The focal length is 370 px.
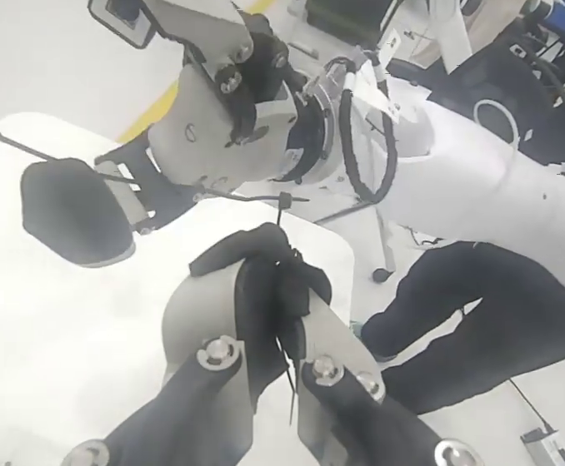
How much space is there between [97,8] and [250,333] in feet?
0.680

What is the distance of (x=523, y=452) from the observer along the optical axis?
4.342 feet

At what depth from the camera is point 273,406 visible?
0.437 meters

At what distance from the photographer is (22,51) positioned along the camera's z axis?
1709 millimetres

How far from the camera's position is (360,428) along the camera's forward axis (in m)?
0.076

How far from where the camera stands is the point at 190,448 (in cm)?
7.3

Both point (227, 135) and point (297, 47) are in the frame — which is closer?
point (227, 135)

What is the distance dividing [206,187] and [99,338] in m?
0.313

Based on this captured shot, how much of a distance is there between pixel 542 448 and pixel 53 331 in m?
1.650

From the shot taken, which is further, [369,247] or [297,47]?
[297,47]

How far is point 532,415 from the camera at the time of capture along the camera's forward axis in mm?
1448

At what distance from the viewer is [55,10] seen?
6.552 ft

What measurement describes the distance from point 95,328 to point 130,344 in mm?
45

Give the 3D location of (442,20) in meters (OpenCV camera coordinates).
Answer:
(0.808, -1.050, 2.007)

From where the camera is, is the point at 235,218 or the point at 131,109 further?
the point at 131,109

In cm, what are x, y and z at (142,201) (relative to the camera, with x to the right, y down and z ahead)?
(-7.1, -1.4, 19.0)

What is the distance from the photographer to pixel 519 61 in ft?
4.081

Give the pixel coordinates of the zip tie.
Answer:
[292,400]
